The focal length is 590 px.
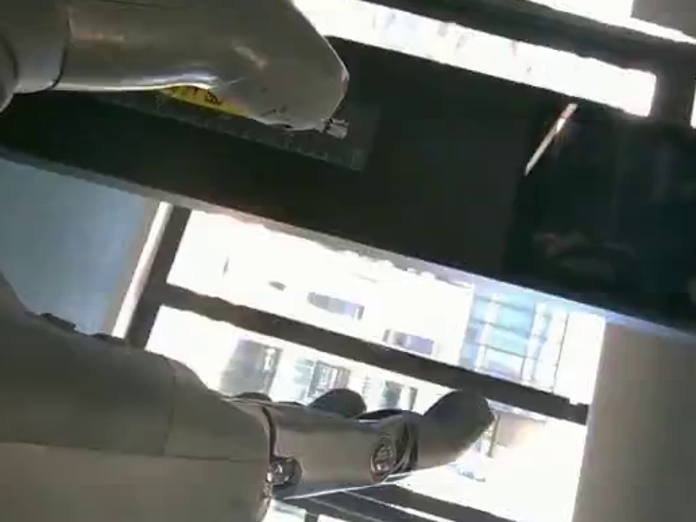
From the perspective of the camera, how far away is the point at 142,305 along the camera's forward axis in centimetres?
256.4

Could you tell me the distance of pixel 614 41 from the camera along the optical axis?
275.9 centimetres

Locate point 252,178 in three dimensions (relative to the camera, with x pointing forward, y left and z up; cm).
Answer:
(40.2, 6.5, 5.7)

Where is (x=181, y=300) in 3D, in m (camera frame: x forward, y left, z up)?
(2.617, 0.745, -0.174)

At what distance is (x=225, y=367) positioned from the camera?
257.8 centimetres

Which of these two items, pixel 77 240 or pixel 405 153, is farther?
pixel 77 240

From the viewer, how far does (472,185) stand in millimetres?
399

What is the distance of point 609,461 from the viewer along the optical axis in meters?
2.131

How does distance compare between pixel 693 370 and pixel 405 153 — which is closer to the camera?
pixel 405 153

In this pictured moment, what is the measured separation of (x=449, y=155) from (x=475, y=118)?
33mm

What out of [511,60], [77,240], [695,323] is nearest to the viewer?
[695,323]

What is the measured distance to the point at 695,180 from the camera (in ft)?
1.300

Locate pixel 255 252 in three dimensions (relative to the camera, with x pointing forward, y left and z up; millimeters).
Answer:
(2698, 425, 38)

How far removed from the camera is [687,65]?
272.6 centimetres

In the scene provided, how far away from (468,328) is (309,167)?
230.3 centimetres

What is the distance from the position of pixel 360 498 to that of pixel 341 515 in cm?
10.3

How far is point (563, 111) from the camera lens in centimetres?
40.6

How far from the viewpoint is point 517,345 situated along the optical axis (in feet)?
8.472

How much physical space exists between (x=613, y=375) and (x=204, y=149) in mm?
2164

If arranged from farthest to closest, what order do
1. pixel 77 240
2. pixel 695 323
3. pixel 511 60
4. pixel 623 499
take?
pixel 511 60, pixel 623 499, pixel 77 240, pixel 695 323

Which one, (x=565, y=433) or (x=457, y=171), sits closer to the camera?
(x=457, y=171)

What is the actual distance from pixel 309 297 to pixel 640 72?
6.329ft

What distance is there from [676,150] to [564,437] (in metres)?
2.348
